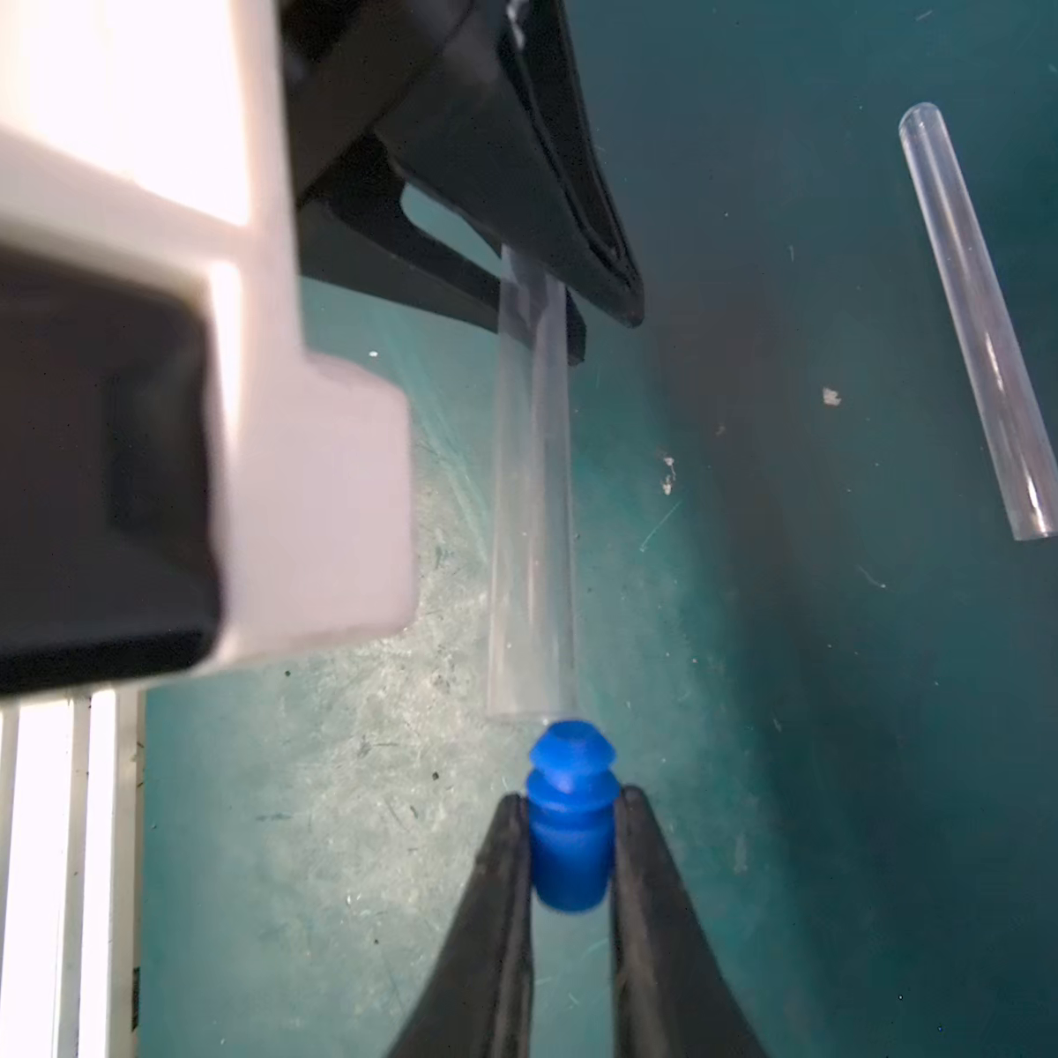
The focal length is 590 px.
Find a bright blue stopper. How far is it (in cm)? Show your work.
Location: (569, 823)
Edges: (529, 811), (613, 821)
Size in the image = √((613 − 529)² + (821 − 811)²) = 85 px
Real size ≈ 1.2 cm
Distance = focal length × real size ÷ size in the image = 590 × 1.2 ÷ 85 = 8.3 cm
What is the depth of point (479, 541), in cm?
21.3
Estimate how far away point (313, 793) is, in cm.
20.0
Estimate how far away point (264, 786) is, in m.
0.203
